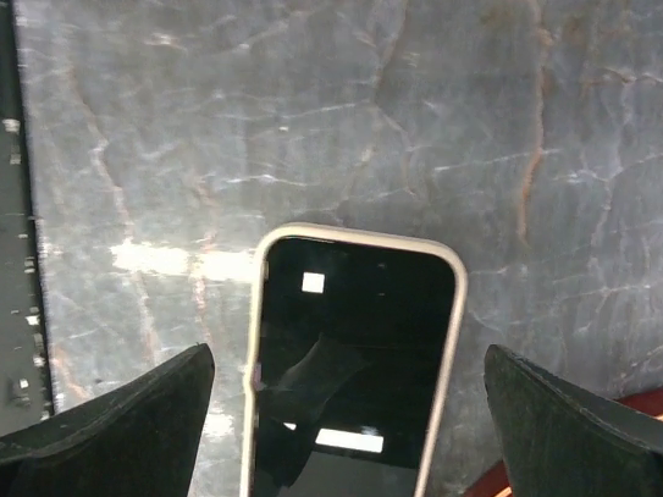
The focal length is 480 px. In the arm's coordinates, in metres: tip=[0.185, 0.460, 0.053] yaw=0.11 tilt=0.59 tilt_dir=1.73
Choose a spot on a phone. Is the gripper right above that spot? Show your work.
Phone: at (358, 310)
Going straight down, the gripper lands at: (351, 327)
Offset right in the picture: about 0.003 m
Offset up in the picture: about 0.007 m
Picture right, in the arm's axes = (cos(yaw), sin(yaw)) = (cos(0.11), sin(0.11)) = (0.994, 0.110)
Picture up, in the arm's axes = (-sin(yaw), cos(yaw)) = (-0.110, 0.994)
Move = offset right * picture right + offset up * picture up = 0.003 * (0.994, 0.110) + 0.007 * (-0.110, 0.994) = (0.002, 0.007) m
Goal = tip + move = (0.185, 0.460) + (0.002, 0.007) = (0.187, 0.467) m
Length of the move = sqrt(0.002^2 + 0.007^2) = 0.007 m
Lined up (within 0.02 m)? 0.007 < 0.02, so yes
